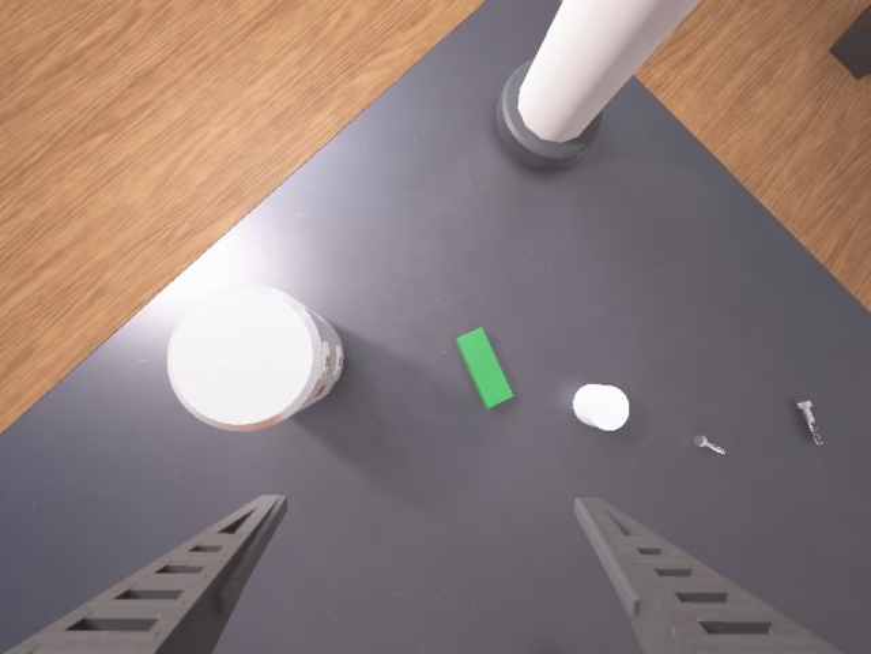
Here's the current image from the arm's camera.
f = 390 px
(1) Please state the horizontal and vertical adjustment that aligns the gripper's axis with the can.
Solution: left: 8.9 cm and up: 1.4 cm
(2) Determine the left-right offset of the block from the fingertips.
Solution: right: 4.0 cm
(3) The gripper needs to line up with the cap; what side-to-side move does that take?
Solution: right: 13.2 cm
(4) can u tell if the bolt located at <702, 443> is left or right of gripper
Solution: right
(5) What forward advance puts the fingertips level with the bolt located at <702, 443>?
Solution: 20.9 cm
